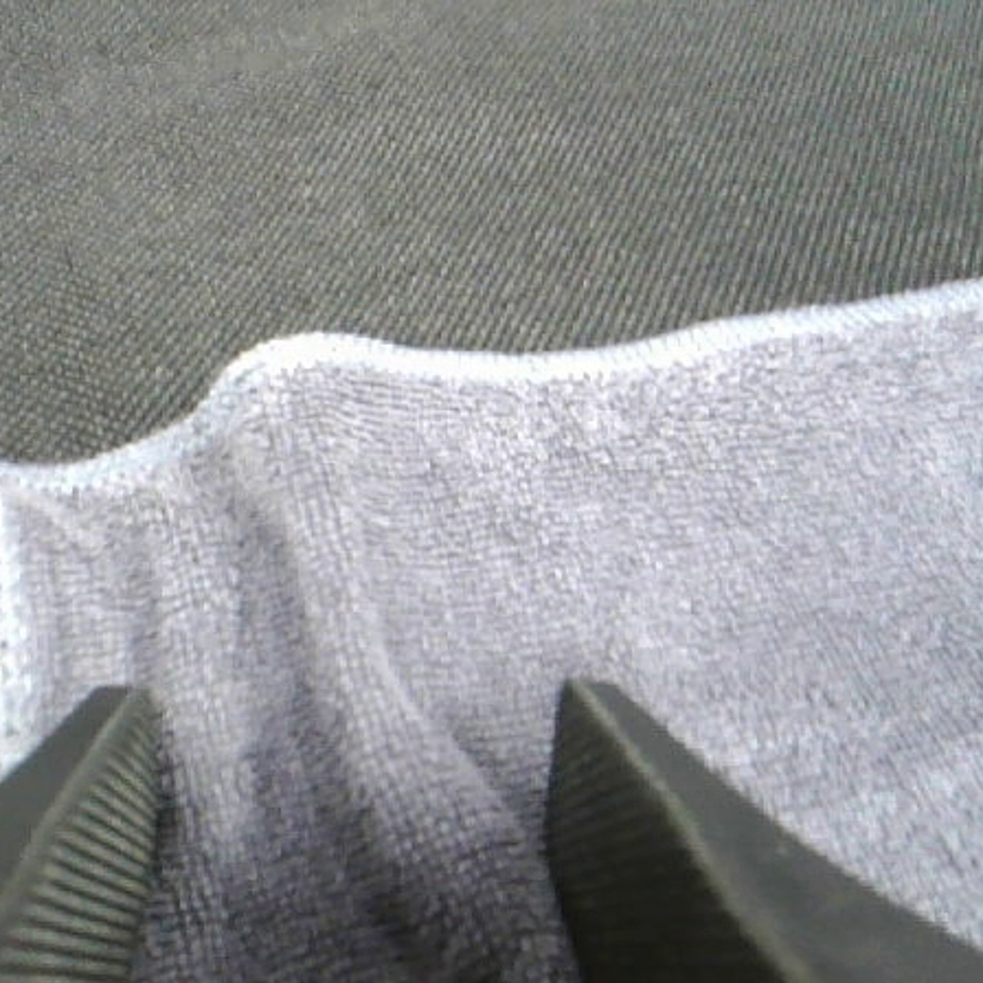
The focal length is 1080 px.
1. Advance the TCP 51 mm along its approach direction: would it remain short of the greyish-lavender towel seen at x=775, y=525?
No.
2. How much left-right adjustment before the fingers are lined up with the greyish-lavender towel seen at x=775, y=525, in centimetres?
right: 6
